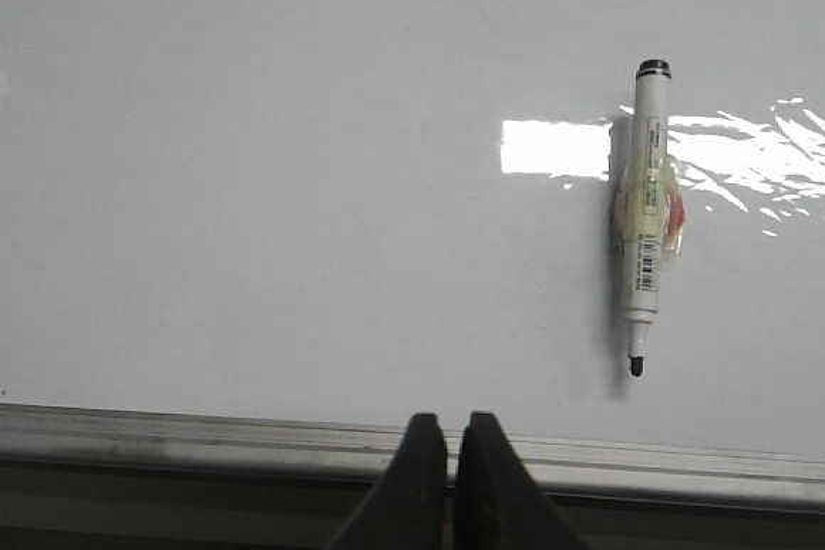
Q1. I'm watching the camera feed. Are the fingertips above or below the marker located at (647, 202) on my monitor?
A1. Below.

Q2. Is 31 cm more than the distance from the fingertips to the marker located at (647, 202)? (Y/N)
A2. Y.

